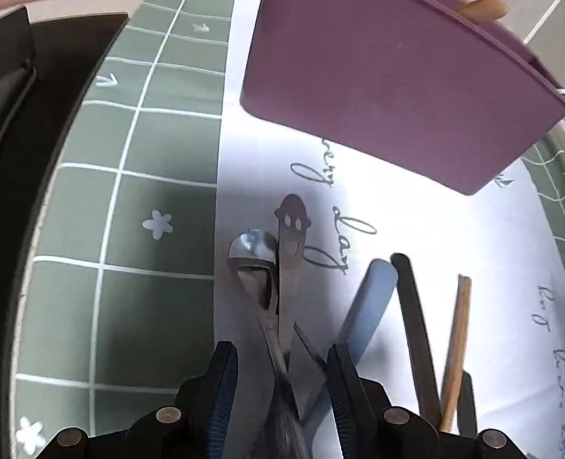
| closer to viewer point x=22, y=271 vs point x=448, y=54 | point x=22, y=271 |
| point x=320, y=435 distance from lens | 11.7 centimetres |
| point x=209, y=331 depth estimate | 12.7 centimetres |
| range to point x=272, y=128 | 19.3 centimetres |
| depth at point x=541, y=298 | 19.6 centimetres |
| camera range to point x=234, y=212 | 15.8 centimetres |
